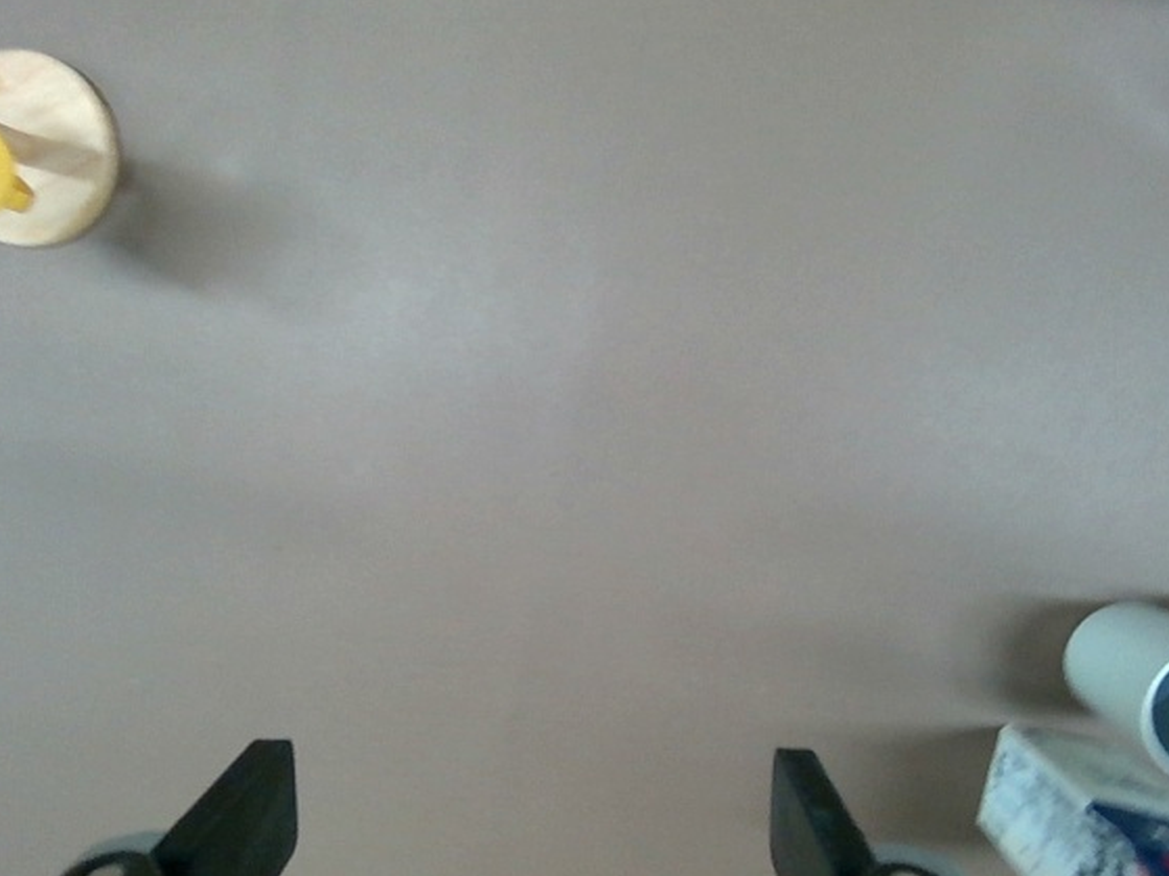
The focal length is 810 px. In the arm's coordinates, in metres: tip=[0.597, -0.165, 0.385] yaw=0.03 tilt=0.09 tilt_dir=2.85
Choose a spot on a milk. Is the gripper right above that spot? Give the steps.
Milk: pixel (1113, 843)
Going straight down, the gripper lands at: (623, 542)
Error right in the image ≈ 0.261 m
Error up in the image ≈ -0.146 m
Image right, in the arm's axes = (cos(yaw), sin(yaw)) = (cos(0.03), sin(0.03)) = (1.000, 0.030)
Image up, in the arm's axes = (-sin(yaw), cos(yaw)) = (-0.030, 1.000)
Move = error right × image right + error up × image up = 0.261 × (1.000, 0.030) + (-0.146) × (-0.030, 1.000) = (0.265, -0.138) m
New position = tip + move = (0.597, -0.165) + (0.265, -0.138) = (0.862, -0.303) m
Length of the move = √(0.265² + (-0.138)²) = 0.299 m
Lined up (within 0.02 m)? 0.299 ≥ 0.02, so no
